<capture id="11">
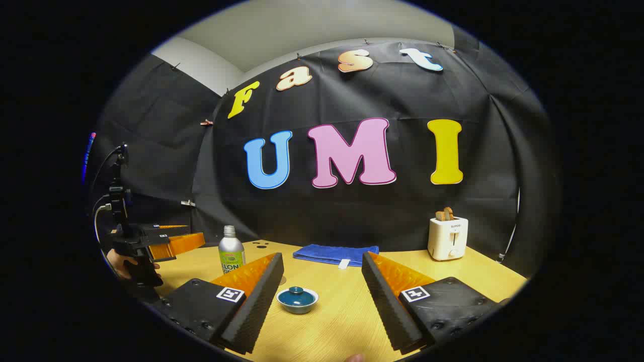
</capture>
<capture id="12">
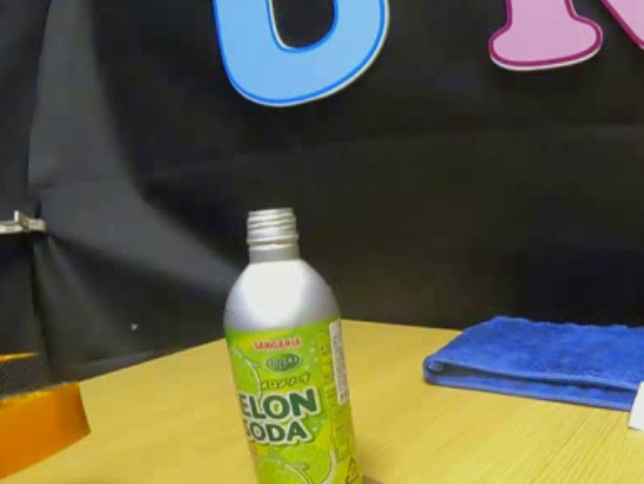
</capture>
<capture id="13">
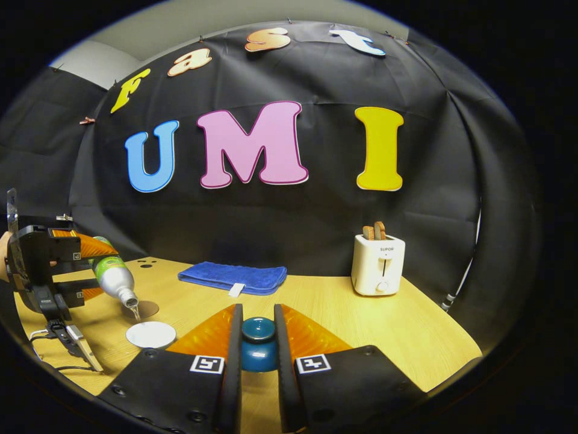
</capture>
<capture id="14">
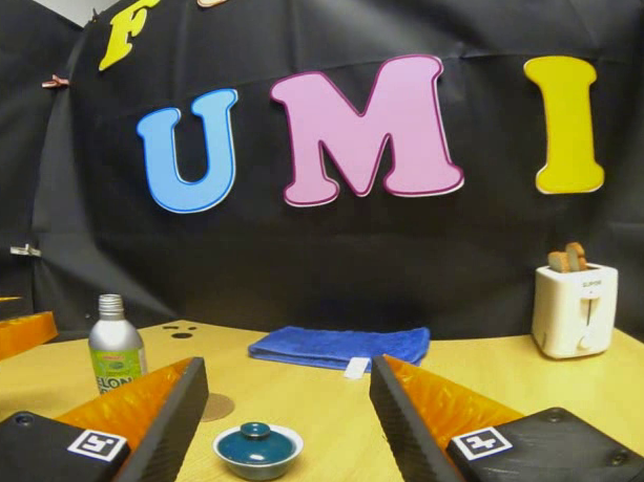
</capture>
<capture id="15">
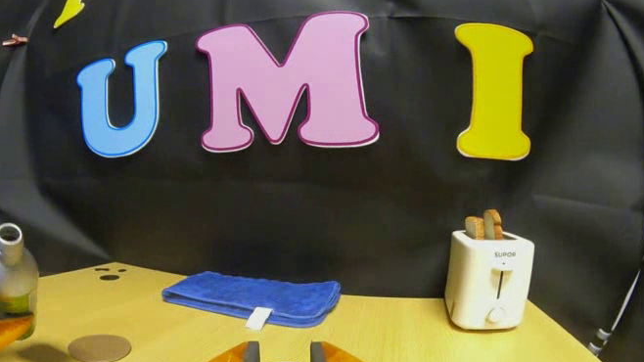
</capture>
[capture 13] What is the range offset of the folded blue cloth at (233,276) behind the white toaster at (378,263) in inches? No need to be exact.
8 inches
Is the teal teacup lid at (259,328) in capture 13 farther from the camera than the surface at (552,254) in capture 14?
no
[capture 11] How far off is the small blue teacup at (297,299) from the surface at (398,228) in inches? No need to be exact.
22 inches
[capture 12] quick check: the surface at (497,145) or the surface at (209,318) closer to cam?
the surface at (497,145)
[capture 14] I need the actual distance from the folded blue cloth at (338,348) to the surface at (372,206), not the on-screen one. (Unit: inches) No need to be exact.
14 inches
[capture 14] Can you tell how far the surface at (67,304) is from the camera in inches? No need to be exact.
38 inches
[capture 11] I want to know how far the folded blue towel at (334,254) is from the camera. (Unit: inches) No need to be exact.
27 inches
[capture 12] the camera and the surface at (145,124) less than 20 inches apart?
no
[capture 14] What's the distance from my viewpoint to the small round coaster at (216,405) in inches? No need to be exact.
17 inches
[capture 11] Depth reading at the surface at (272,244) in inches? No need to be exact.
35 inches
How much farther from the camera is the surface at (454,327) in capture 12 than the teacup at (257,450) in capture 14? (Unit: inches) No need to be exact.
20 inches
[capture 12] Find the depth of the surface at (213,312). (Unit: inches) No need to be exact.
40 inches
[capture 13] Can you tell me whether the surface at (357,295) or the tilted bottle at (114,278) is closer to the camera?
the tilted bottle at (114,278)
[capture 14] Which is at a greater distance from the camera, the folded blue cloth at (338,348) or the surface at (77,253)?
the surface at (77,253)
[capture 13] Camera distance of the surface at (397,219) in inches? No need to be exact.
22 inches
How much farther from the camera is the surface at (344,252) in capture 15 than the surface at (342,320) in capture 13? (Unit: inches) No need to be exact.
12 inches
